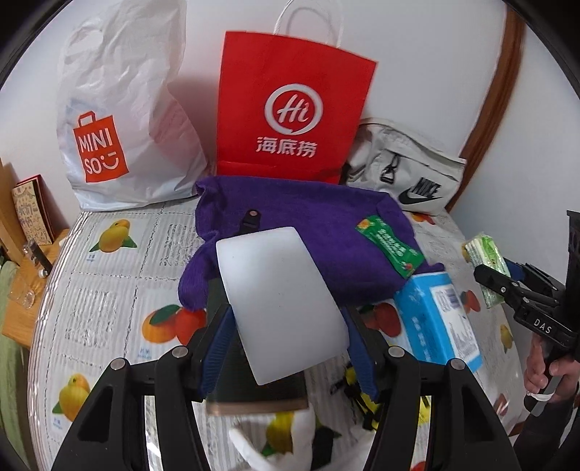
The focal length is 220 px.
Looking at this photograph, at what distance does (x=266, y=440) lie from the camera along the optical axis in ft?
0.512

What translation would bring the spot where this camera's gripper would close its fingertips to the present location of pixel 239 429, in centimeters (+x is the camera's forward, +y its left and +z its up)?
(2.6, 4.4, -13.3)

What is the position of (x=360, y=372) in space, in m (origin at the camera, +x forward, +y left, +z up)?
(0.079, -0.031, -0.051)

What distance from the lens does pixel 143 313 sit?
0.210 m

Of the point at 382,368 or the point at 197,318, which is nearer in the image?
the point at 382,368

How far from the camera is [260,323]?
0.363ft

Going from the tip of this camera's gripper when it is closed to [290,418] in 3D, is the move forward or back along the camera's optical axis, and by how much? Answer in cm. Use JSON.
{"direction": "forward", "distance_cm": 4.5}

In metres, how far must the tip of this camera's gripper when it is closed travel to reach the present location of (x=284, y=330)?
0.021

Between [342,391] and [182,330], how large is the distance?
0.186m

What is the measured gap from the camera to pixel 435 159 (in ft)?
1.262

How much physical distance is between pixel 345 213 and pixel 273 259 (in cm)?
29.1

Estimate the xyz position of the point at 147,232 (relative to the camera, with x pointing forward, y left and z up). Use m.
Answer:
(0.280, 0.203, 0.028)

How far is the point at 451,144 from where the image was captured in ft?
1.597

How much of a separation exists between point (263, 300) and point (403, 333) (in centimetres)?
24.1

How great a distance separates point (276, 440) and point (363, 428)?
95 mm

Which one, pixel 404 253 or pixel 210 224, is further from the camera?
pixel 404 253

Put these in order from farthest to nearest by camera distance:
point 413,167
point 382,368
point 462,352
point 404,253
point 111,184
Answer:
1. point 413,167
2. point 404,253
3. point 111,184
4. point 462,352
5. point 382,368

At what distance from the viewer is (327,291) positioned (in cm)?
12.3

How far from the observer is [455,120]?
418mm

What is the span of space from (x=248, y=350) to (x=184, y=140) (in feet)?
0.973

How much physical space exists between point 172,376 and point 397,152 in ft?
1.511

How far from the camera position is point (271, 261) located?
5.08 inches

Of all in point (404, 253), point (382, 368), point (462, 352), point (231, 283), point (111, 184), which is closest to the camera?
point (382, 368)

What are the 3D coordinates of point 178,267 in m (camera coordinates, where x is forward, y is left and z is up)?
(0.259, 0.136, -0.020)

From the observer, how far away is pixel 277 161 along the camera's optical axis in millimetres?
351

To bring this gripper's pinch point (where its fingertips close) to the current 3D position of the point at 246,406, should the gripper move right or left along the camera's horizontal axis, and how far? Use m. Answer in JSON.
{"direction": "left", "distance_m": 0.029}

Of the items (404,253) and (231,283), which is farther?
(404,253)
